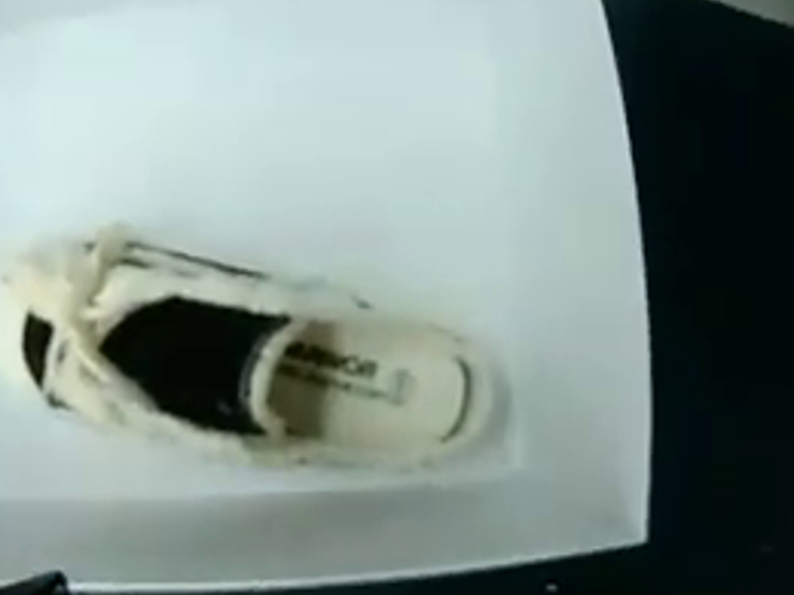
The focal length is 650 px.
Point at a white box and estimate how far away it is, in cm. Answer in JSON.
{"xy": [294, 53], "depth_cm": 33.9}
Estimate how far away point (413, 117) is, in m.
0.34
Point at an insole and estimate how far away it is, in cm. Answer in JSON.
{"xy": [361, 382], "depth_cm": 31.6}
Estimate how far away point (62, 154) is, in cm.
33.7
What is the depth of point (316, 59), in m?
0.34
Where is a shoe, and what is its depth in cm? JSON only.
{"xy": [157, 343], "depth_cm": 28.1}
